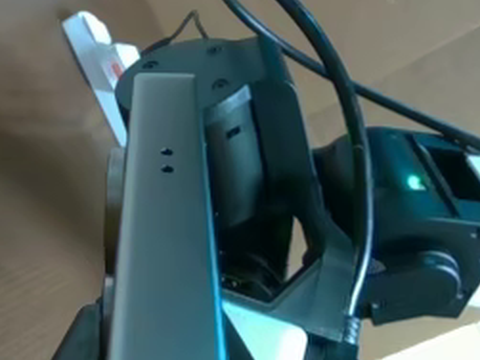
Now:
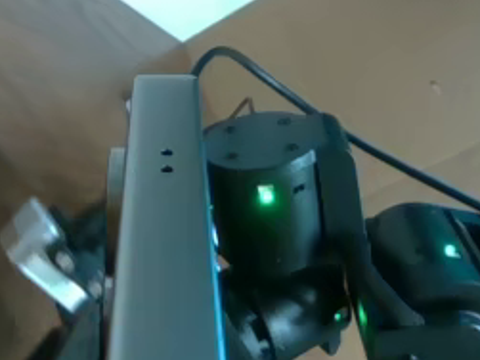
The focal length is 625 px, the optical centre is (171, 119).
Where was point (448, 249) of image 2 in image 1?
[411, 181]
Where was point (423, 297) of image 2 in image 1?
[384, 237]
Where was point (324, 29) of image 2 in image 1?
out of view
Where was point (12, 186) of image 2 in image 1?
out of view
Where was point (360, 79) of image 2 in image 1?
out of view
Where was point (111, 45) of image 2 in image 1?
out of view
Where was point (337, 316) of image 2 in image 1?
moved
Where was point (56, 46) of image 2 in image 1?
out of view
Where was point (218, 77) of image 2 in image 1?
out of view
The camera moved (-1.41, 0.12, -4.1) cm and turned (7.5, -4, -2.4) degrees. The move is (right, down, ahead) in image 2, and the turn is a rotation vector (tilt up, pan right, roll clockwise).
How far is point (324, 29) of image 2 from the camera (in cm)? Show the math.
Match in image 1: out of view, so can't triangulate
Depth by eye: about 107.5 cm
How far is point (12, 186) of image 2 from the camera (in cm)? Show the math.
Match in image 1: out of view, so can't triangulate
Depth by eye: about 45.5 cm
